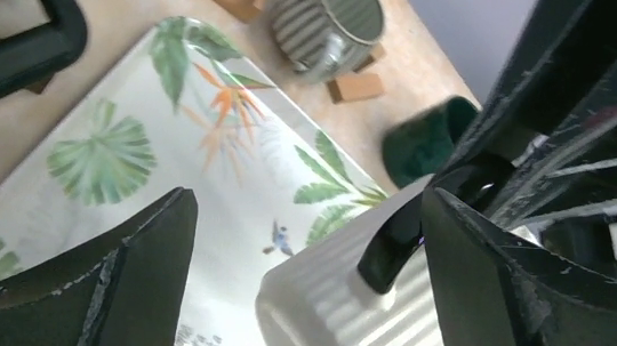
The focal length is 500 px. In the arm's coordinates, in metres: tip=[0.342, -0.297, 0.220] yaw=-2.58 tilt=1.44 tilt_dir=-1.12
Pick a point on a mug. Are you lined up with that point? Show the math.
Mug: pixel (352, 320)
Going straight down, the gripper lands at: (91, 304)
Gap right in the image ≈ 0.031 m
Gap up in the image ≈ -0.029 m
Image right, in the arm's axes = (cos(yaw), sin(yaw)) = (cos(-2.58), sin(-2.58)) = (-0.846, -0.533)
Image up, in the arm's axes = (-sin(yaw), cos(yaw)) = (0.533, -0.846)
Move = gap right × image right + gap up × image up = 0.031 × (-0.846, -0.533) + (-0.029) × (0.533, -0.846) = (-0.042, 0.008) m
New position = tip + move = (0.342, -0.297) + (-0.042, 0.008) = (0.300, -0.289) m
Length of the move = √((-0.042)² + 0.008²) = 0.043 m
Lined up (within 0.02 m)? 0.043 ≥ 0.02, so no
